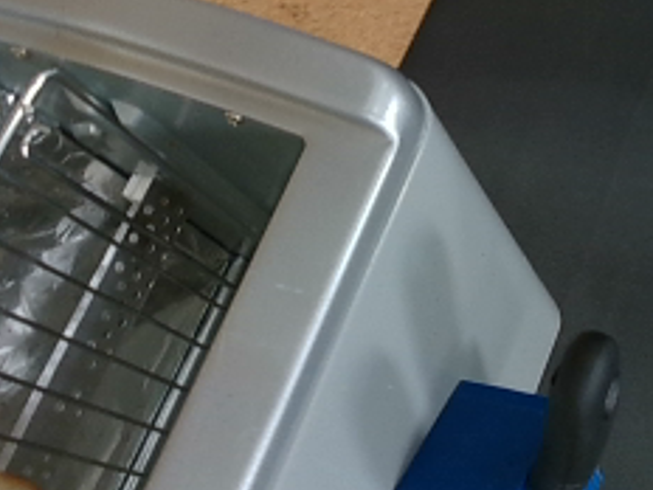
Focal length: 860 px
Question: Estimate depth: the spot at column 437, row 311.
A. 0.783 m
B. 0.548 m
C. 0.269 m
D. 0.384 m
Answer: C.

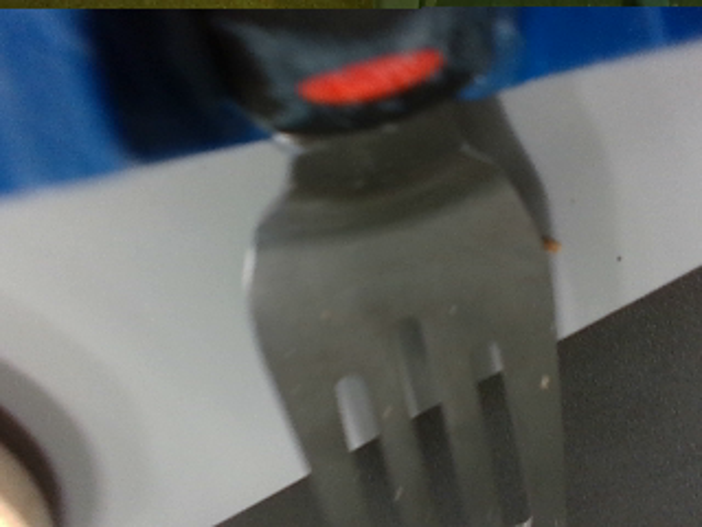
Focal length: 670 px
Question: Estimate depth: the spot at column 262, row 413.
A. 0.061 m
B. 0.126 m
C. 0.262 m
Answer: B.

